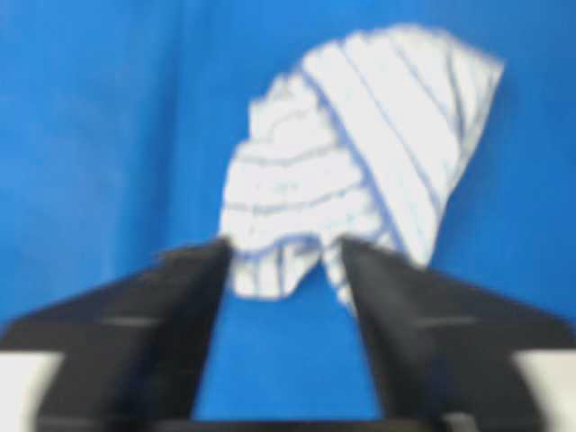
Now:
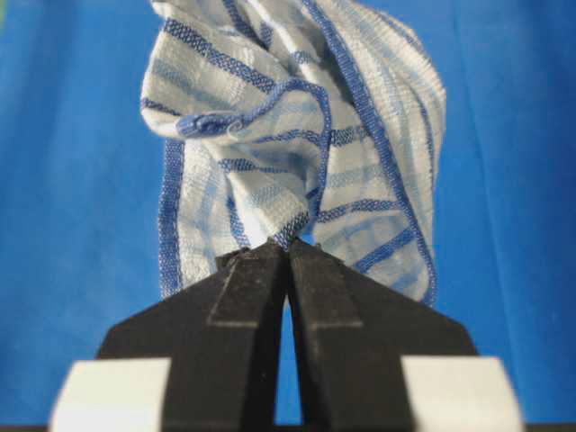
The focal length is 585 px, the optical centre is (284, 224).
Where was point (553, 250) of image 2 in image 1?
out of view
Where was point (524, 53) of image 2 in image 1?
out of view
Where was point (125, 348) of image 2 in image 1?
on the gripper
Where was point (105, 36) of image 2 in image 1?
out of view
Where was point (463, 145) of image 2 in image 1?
out of view
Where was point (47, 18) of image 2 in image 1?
out of view
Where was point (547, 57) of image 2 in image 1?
out of view
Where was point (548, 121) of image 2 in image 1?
out of view
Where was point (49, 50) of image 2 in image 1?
out of view
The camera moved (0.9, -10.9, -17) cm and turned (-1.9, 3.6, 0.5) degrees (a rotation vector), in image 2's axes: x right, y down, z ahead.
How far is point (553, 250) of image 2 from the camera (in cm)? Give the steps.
Same point in image 1: out of view, so can't triangulate
Depth by eye ≈ 48.8 cm
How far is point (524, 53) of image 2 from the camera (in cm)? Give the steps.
Same point in image 1: out of view, so can't triangulate
Depth by eye ≈ 56.5 cm
